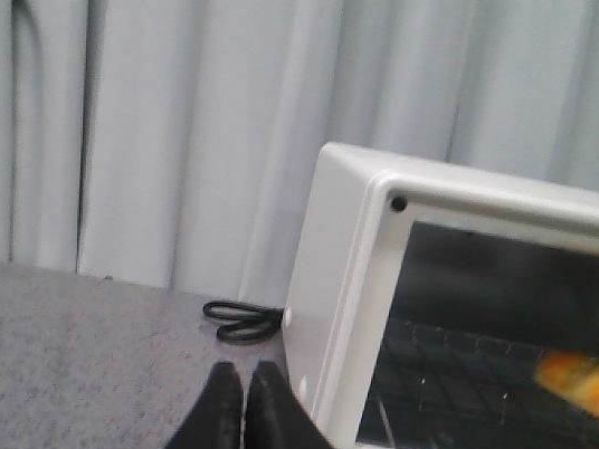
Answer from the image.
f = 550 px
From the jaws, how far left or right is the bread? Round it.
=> 0.21 m right
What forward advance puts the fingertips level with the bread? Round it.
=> Approx. 0.20 m
